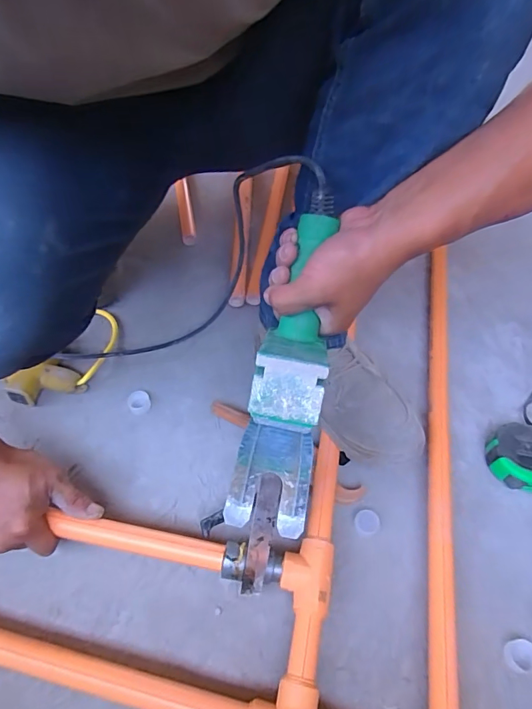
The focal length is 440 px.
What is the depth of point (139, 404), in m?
0.590
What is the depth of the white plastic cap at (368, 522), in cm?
50.1
